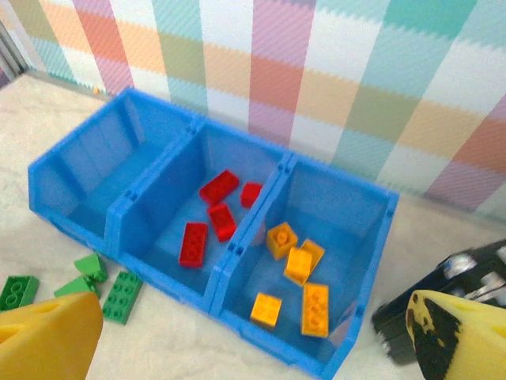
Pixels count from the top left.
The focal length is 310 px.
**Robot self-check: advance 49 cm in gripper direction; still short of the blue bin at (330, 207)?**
Nope

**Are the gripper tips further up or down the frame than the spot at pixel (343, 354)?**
Up

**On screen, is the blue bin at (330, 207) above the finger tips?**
Yep

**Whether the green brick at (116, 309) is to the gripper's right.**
Nope

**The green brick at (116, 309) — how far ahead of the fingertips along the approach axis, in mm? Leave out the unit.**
224

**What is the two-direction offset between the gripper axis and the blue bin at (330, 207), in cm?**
right 12.0, then down 15.8

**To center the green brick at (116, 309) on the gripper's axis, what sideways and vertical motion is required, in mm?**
left 175, then down 243

